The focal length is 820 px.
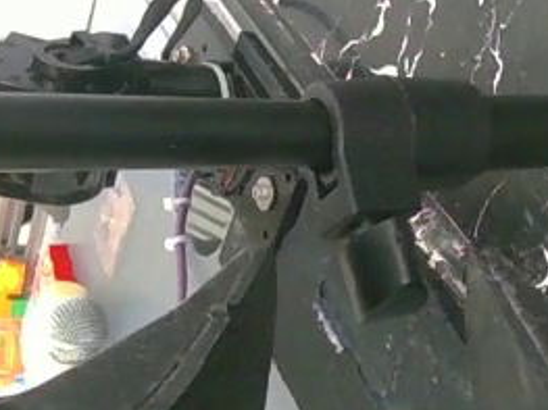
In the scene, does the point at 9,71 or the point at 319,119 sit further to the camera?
the point at 9,71

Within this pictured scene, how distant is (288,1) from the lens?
1.493 feet

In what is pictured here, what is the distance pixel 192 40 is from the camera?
1.818 ft

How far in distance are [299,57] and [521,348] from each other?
0.364 meters

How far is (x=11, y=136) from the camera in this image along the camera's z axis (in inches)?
4.97

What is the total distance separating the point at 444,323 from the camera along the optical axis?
0.343m

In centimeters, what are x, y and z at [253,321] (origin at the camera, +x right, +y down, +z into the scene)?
(-0.3, 1.6, 11.6)

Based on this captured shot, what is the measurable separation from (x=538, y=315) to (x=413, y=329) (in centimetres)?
26.2

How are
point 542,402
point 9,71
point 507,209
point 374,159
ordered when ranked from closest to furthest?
point 542,402
point 374,159
point 507,209
point 9,71

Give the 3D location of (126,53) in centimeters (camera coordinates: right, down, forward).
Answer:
(-7.6, -8.0, 43.8)

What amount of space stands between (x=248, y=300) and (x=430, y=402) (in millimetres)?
255

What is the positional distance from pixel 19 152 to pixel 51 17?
2.233 feet

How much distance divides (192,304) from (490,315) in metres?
0.040

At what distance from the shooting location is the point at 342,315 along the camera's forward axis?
407 mm

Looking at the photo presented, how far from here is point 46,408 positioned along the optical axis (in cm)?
7.9

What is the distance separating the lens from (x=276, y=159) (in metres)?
0.144

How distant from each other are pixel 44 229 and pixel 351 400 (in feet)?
1.831

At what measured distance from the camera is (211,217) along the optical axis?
0.537m

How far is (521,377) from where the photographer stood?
0.086m

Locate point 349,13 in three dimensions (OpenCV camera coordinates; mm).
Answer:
(38, -96, 402)

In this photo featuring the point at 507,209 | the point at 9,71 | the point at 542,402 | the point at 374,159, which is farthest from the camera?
the point at 9,71
